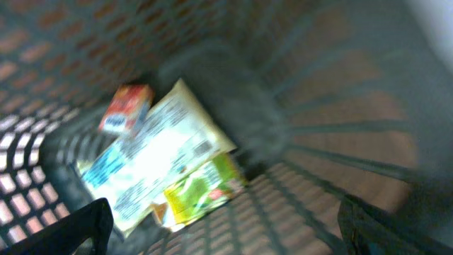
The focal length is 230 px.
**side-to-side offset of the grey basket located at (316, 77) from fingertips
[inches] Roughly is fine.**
4 in right

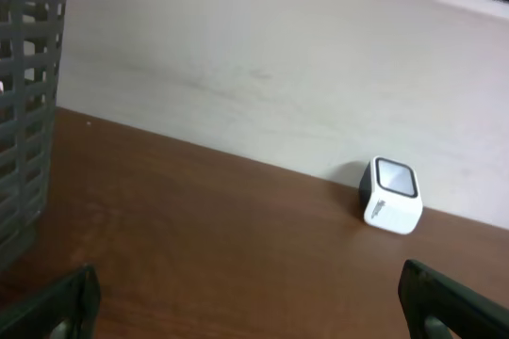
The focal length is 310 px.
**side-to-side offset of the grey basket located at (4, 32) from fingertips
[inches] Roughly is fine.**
6 in left

